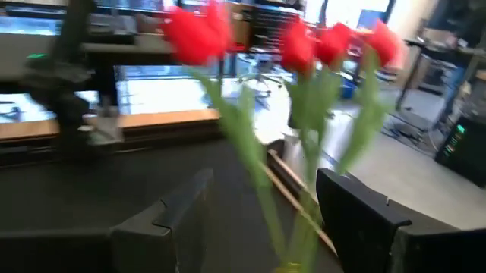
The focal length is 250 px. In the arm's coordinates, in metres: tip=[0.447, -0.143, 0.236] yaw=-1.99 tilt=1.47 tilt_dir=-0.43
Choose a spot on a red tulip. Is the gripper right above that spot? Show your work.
Red tulip: at (298, 42)
Where the gripper would land: below the picture
Error right in the picture ~ 0.022 m
Error up in the picture ~ 0.114 m
Picture right, in the arm's axes = (cos(yaw), sin(yaw)) = (cos(-1.99), sin(-1.99)) = (-0.407, -0.913)
Picture up, in the arm's axes = (-sin(yaw), cos(yaw)) = (0.913, -0.407)
Move = error right * picture right + error up * picture up = 0.022 * (-0.407, -0.913) + 0.114 * (0.913, -0.407) = (0.095, -0.066) m
Goal = tip + move = (0.447, -0.143) + (0.095, -0.066) = (0.542, -0.209) m
Length of the move = sqrt(0.095**2 + (-0.066)**2) = 0.116 m
Lined up (within 0.02 m)? 0.116 >= 0.02, so no
